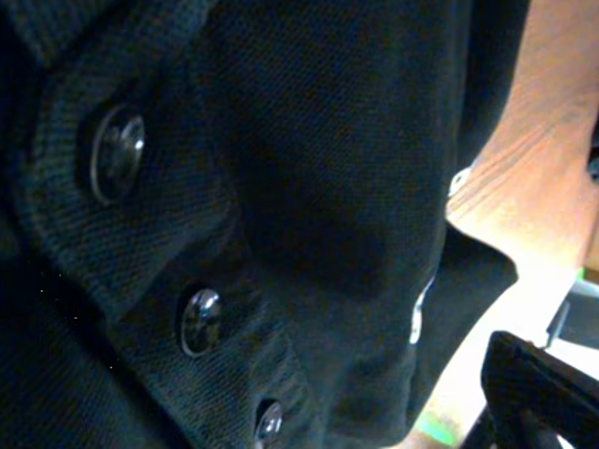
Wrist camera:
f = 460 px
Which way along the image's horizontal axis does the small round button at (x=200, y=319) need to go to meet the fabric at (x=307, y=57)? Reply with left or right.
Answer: right
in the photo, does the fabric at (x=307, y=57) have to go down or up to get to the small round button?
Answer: down
